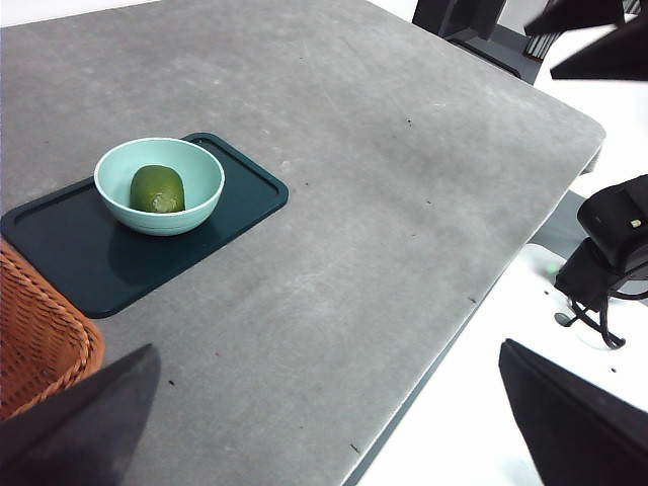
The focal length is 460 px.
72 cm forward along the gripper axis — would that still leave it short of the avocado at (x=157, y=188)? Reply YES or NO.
NO
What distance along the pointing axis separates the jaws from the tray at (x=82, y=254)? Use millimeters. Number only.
306
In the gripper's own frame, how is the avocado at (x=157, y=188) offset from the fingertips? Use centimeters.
17.8 to the left / 4.0 down / 35.2 forward
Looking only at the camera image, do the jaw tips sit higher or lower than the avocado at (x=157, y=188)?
lower
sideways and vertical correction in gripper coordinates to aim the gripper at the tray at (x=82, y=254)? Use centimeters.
24.0 to the left / 9.4 down
